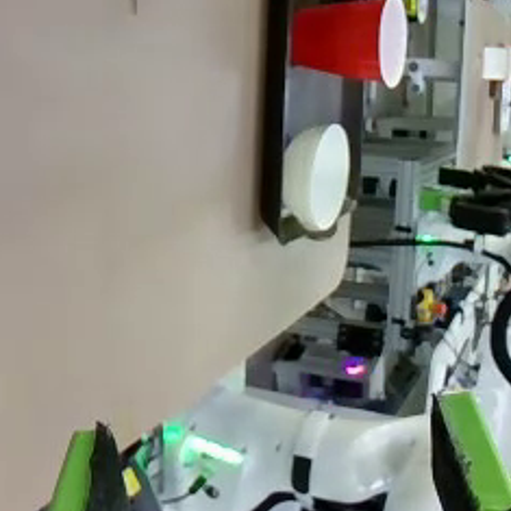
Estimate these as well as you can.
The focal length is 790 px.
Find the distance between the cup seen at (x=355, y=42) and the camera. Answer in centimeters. Close to 79.6 cm.
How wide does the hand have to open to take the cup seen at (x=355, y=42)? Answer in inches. Just about 3.0 in.
